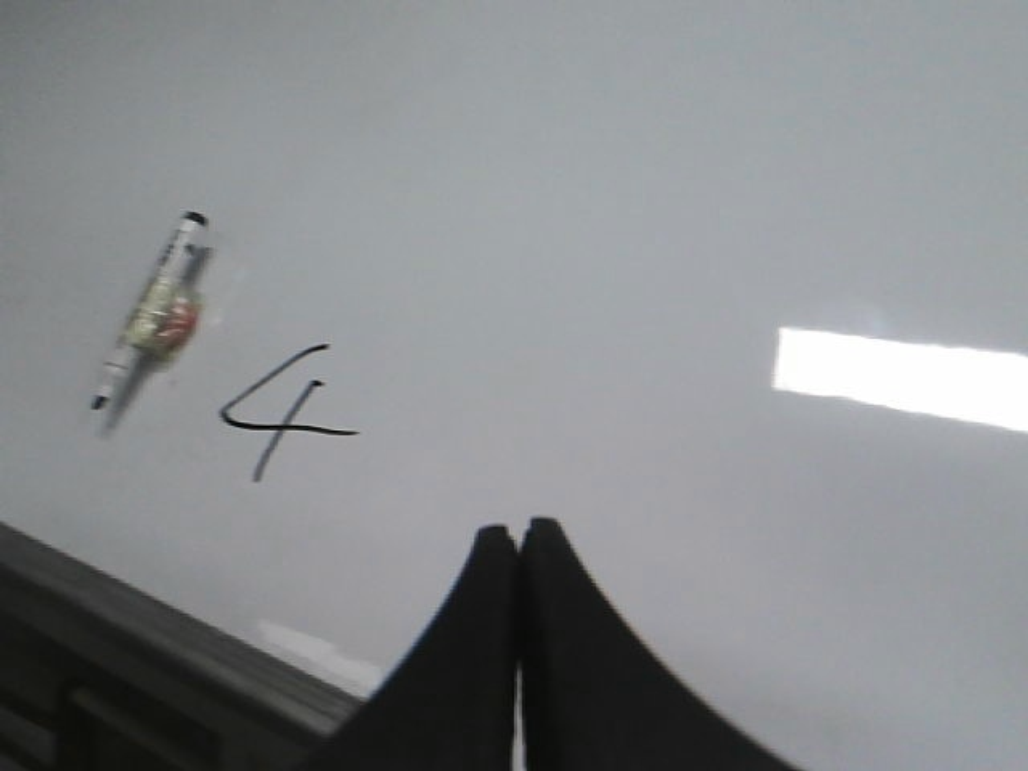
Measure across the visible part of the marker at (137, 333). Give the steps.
Actual span ~ 12.9 cm
Edge pixels: (99, 408), (199, 214)
Apparent span = sqrt((199 - 99)**2 + (408 - 214)**2) = 218 px
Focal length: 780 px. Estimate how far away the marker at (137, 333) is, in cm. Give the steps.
Distance from the camera = focal length * actual span / apparent span = 780 * 12.9 / 218 = 46.2 cm
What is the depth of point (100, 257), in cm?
53.6
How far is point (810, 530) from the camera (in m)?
0.293
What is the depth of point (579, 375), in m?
0.361
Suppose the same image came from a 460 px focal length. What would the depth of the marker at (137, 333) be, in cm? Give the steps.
Distance from the camera = focal length * actual span / apparent span = 460 * 12.9 / 218 = 27.2 cm
